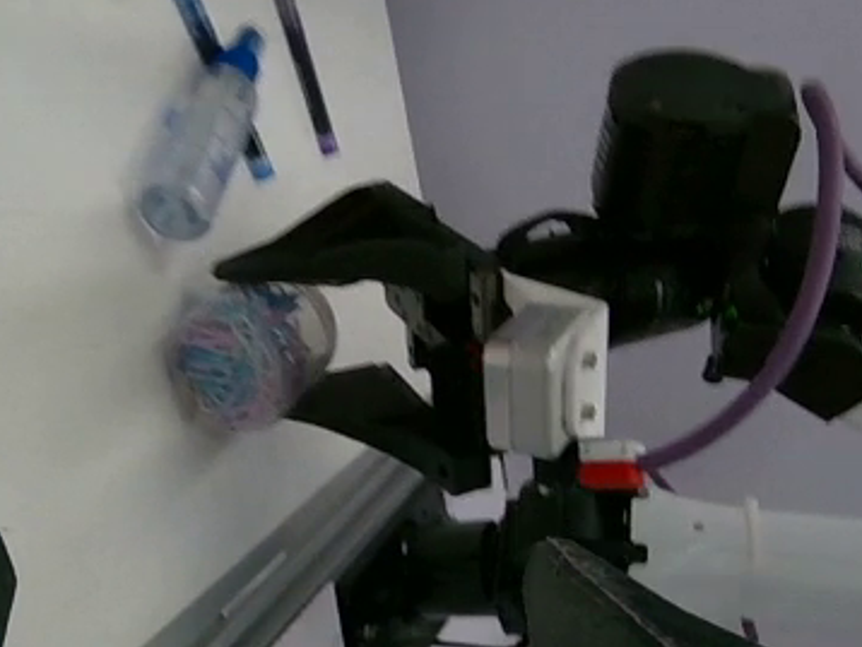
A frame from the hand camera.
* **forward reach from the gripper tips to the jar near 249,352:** 19.5 centimetres
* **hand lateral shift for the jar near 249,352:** left: 1.6 centimetres
